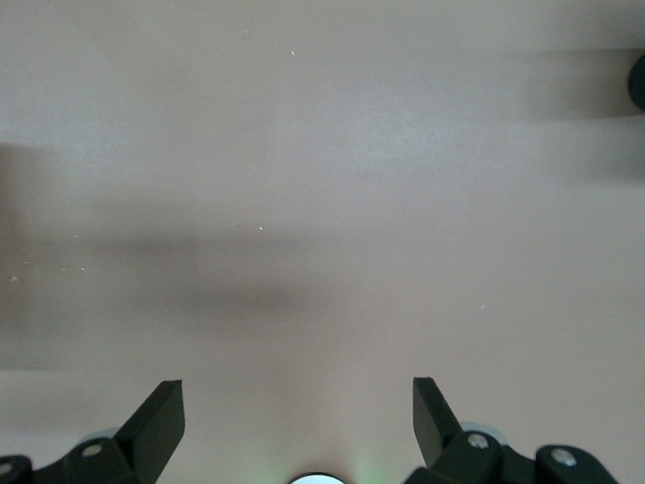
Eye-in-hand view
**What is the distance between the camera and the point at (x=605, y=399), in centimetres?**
68cm

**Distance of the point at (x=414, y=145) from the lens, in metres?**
0.61m

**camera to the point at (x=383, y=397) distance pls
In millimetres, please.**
685mm

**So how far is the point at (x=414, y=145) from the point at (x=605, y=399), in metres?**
0.56m

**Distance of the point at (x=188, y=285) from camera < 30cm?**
no

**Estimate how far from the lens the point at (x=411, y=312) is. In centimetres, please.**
66cm

